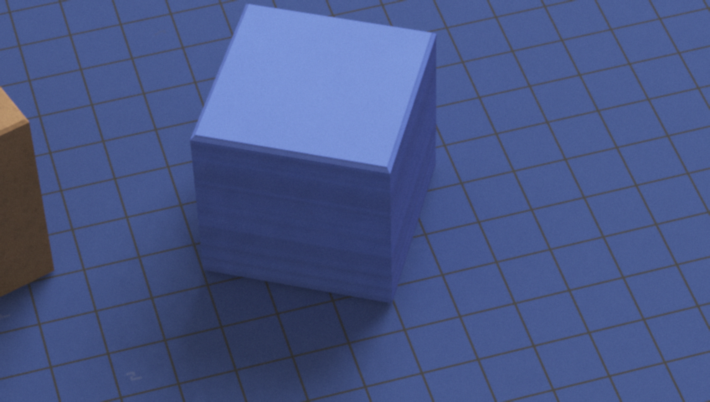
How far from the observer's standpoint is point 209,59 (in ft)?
2.20

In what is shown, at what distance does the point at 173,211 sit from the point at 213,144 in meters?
0.06

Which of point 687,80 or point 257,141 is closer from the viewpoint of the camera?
point 257,141

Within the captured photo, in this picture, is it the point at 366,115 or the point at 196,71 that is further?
the point at 196,71

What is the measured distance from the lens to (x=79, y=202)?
63.6 cm

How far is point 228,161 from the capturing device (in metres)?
0.58

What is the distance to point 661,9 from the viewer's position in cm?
68.1

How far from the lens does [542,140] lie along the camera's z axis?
64.7 centimetres

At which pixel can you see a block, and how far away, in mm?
(316, 152), 578 mm

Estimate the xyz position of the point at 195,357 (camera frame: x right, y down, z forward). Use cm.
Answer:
(-3.9, 3.8, 59.9)

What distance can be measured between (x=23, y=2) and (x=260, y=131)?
5.25 inches

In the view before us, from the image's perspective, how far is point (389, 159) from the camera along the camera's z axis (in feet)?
1.89

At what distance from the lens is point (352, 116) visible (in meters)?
0.58

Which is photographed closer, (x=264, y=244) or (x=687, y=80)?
(x=264, y=244)

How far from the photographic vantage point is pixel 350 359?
598 mm

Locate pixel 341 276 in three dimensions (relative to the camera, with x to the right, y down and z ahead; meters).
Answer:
(-0.003, 0.019, 0.606)

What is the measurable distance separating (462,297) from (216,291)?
0.06 metres
